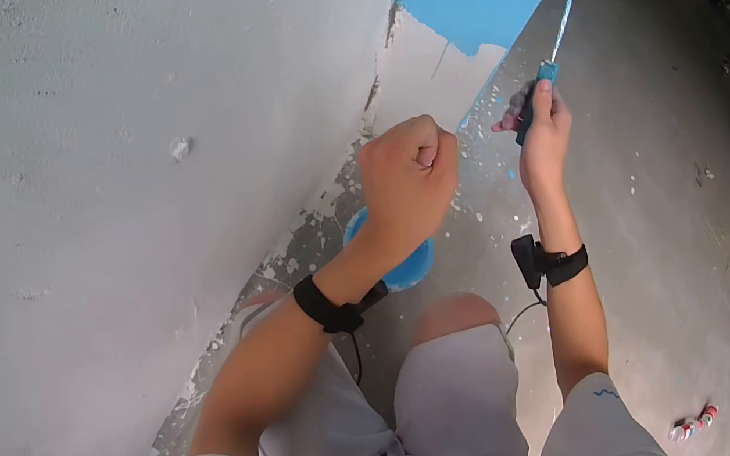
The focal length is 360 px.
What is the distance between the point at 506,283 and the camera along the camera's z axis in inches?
32.90

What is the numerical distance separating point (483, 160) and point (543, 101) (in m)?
0.618

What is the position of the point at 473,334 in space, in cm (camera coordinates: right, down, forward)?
(10.3, 10.2, 31.7)

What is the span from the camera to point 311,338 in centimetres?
29.8

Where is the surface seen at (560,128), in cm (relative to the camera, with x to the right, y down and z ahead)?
(21.5, -11.0, 34.0)

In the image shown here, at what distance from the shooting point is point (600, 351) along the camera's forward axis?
35.3 cm

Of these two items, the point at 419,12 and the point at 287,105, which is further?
the point at 419,12

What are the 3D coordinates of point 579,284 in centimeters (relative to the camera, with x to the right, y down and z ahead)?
(24.9, 6.7, 35.8)

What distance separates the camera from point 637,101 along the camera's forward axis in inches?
48.59

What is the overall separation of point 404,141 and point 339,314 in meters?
0.151

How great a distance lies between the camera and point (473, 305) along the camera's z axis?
1.221 ft

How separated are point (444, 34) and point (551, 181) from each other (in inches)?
13.16

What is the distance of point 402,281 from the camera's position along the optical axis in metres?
0.676

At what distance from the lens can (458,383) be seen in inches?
12.52

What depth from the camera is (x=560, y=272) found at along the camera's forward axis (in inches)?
14.83

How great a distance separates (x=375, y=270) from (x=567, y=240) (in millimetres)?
231

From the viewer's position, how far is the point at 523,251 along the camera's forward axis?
423 mm

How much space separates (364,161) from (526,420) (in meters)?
0.821

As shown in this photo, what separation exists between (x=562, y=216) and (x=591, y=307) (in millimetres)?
119
